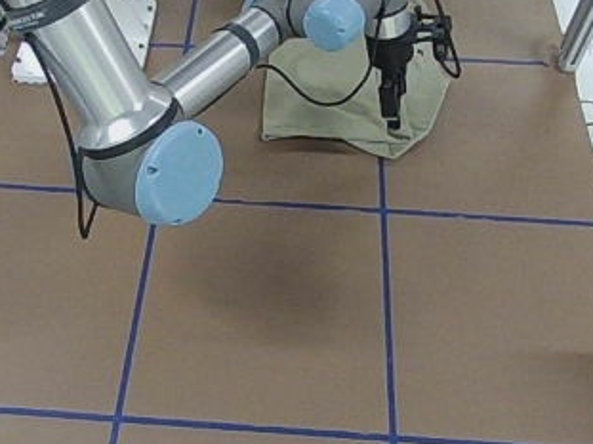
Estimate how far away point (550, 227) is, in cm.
122.2
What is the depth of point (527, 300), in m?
1.141
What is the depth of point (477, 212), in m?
1.242
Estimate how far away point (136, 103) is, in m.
0.734
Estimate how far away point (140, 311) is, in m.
1.124
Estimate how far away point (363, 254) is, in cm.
119.4
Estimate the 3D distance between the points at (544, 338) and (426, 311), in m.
0.184
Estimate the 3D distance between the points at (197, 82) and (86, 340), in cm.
43.8
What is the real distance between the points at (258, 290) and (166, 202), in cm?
42.8
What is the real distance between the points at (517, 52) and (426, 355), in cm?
74.9
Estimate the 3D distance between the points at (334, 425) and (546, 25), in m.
1.024
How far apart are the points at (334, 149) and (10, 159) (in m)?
0.603
